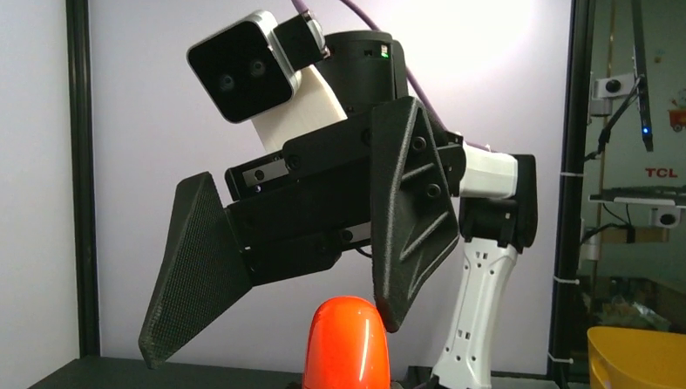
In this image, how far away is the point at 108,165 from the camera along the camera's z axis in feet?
2.774

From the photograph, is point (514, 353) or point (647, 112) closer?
point (647, 112)

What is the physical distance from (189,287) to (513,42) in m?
0.764

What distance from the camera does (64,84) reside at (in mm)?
795

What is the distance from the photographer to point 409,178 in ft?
0.520

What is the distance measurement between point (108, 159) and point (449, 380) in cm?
81.8

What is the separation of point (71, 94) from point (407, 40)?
720mm

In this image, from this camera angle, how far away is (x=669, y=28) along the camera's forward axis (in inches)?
85.78

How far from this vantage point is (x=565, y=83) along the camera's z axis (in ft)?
2.353

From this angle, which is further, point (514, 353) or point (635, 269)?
point (635, 269)

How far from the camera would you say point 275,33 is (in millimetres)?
173

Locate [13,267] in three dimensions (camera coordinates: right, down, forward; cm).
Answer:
(-61.2, 13.5, 69.9)

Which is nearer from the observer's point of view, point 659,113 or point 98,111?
point 98,111

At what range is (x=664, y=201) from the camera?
60.5cm

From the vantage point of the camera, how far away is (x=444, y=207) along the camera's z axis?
163 millimetres

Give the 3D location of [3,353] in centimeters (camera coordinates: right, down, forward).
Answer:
(-62.3, 29.1, 68.9)

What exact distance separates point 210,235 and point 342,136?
7.6 centimetres
